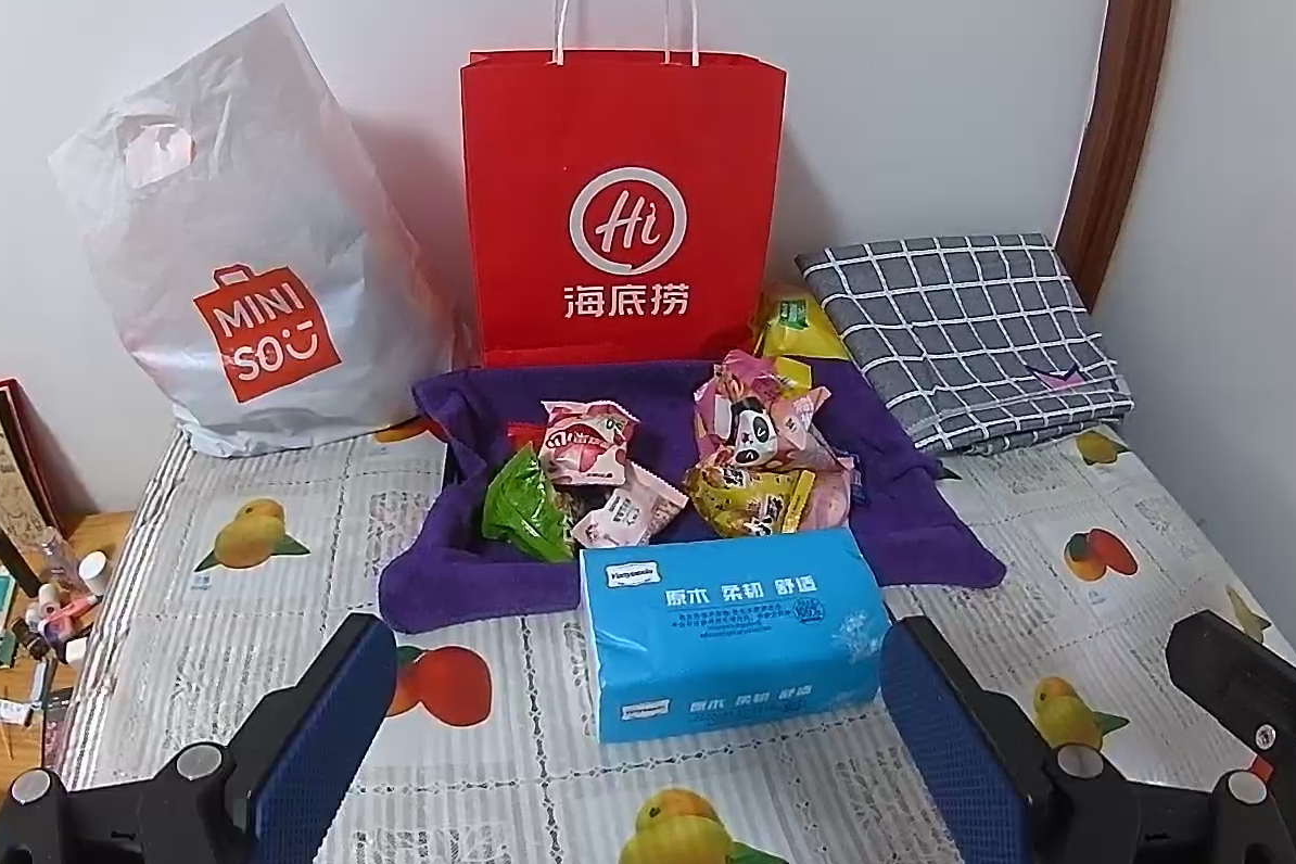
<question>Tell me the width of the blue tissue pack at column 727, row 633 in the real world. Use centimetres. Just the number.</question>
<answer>10.0</answer>
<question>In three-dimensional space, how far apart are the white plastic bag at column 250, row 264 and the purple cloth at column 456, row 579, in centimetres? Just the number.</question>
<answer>24.7</answer>
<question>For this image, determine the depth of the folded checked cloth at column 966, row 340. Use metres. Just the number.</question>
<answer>0.585</answer>
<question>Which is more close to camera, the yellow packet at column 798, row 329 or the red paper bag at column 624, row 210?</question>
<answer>red paper bag</answer>
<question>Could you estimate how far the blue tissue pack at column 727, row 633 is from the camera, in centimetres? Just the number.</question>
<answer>30.9</answer>
